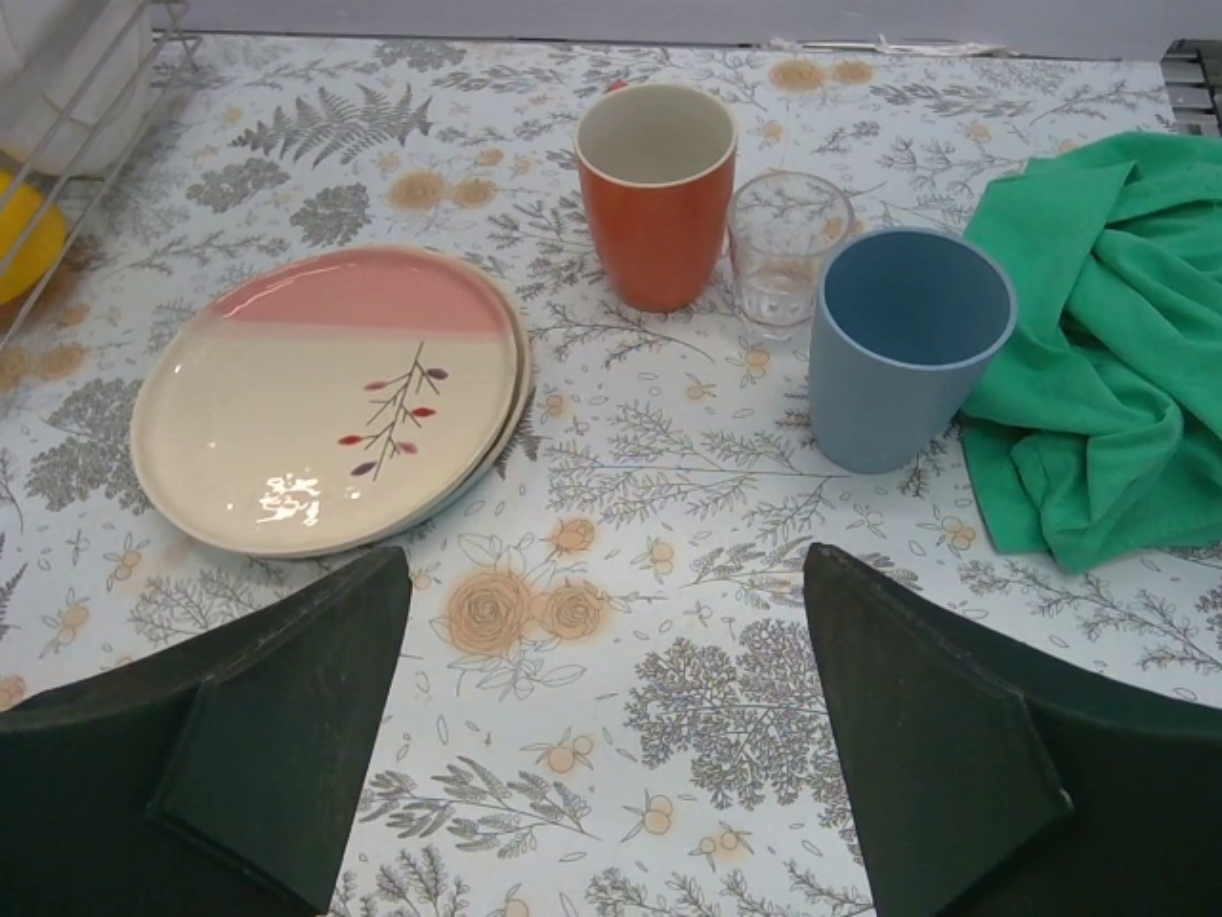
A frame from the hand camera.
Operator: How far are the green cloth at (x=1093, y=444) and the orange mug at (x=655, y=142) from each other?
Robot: It's about 26.2 cm.
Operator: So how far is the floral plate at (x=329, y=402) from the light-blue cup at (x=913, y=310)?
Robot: Estimated: 29.9 cm.
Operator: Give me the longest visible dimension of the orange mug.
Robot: Roughly 11.9 cm at its longest.
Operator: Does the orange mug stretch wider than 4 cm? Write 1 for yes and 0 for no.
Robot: 1
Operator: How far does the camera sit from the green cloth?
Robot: It's 31.6 cm away.
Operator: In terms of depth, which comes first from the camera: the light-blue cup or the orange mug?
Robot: That would be the light-blue cup.
